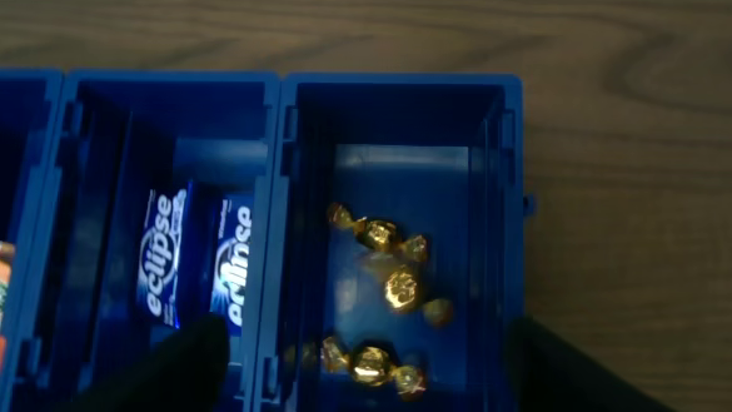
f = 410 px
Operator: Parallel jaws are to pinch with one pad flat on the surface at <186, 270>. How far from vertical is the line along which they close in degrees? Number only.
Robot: 63
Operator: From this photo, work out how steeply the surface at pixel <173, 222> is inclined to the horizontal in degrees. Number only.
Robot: 16
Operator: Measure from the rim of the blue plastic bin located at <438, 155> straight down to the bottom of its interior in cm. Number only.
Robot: 7.9
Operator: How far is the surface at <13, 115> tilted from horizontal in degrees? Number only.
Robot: 88
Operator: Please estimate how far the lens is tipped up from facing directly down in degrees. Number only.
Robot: 9
